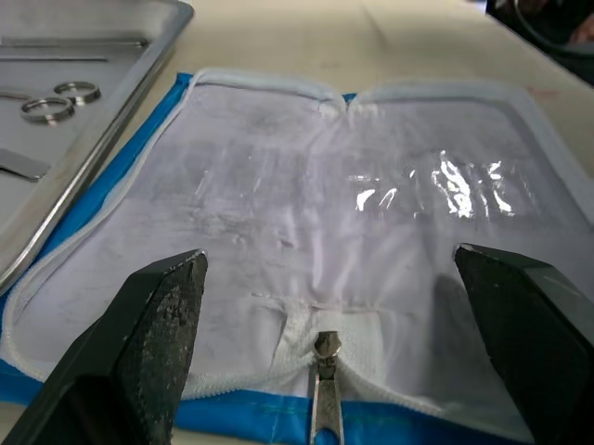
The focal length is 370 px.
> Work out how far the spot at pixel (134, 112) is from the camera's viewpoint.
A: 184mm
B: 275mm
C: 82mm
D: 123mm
A
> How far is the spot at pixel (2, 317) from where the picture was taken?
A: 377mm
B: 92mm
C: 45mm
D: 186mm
B
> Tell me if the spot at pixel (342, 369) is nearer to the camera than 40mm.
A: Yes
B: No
B
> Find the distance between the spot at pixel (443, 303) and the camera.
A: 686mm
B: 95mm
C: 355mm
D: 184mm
B
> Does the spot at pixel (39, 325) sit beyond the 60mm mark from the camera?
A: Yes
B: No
A
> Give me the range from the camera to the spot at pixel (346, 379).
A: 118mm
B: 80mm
B
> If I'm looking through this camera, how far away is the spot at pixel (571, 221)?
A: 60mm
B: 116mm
B
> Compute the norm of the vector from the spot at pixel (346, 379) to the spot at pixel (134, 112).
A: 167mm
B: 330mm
A
